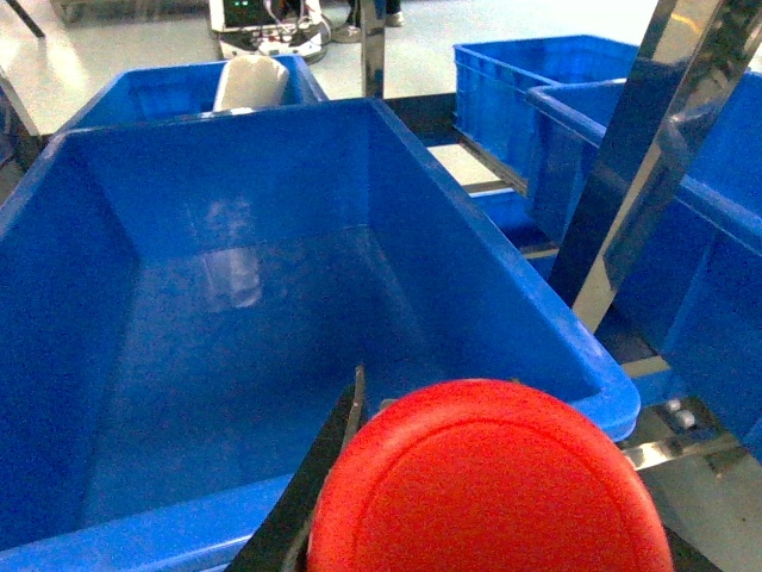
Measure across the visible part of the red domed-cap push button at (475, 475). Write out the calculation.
Actual size ≈ 3.9 cm
Edge pixels: (326, 475), (637, 475)
Size in pixels = 637 - 326 = 311 px
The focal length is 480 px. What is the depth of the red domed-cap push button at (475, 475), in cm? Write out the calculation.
Distance from the camera = focal length × actual size / size in pixels = 480 × 3.9 / 311 = 6.0 cm
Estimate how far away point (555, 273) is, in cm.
38.5
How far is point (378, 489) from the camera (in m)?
0.06
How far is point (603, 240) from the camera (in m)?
0.32
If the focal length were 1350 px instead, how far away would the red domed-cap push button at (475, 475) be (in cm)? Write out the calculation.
Distance from the camera = focal length × actual size / size in pixels = 1350 × 3.9 / 311 = 16.9 cm
